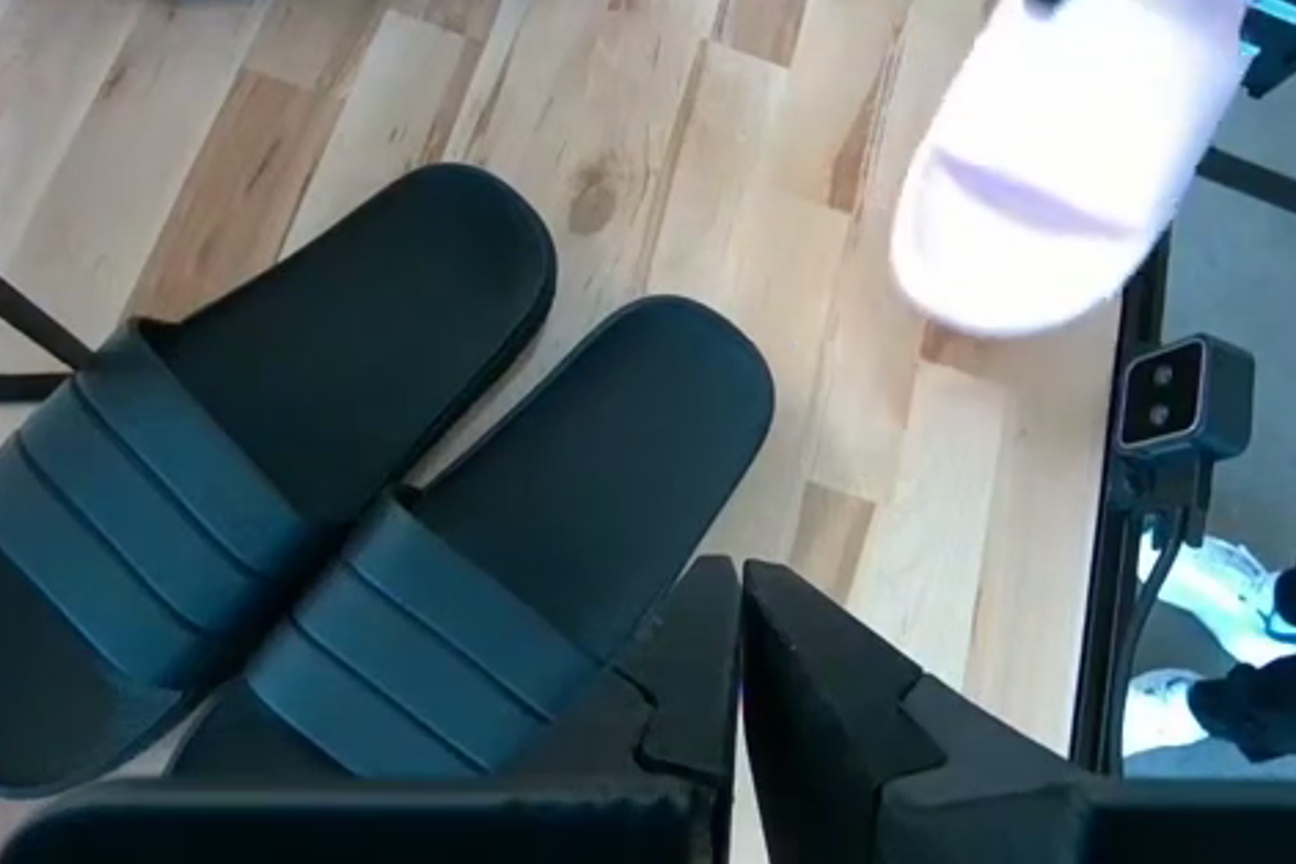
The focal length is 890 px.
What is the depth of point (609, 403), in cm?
33.0
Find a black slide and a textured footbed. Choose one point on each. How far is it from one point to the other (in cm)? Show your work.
Black slide: at (174, 493), depth ≈ 25.8 cm
Textured footbed: at (339, 359), depth ≈ 30.5 cm
Offset across the image ≈ 5.4 cm
Depth offset = 30.5 - 25.8 = 4.7 cm
Distance = √(offset across the image² + depth offset²) = √(5.4² + 4.7²) = 7.2 cm
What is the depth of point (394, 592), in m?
0.266
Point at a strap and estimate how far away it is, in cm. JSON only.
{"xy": [419, 670], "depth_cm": 26.5}
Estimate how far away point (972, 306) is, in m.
0.358
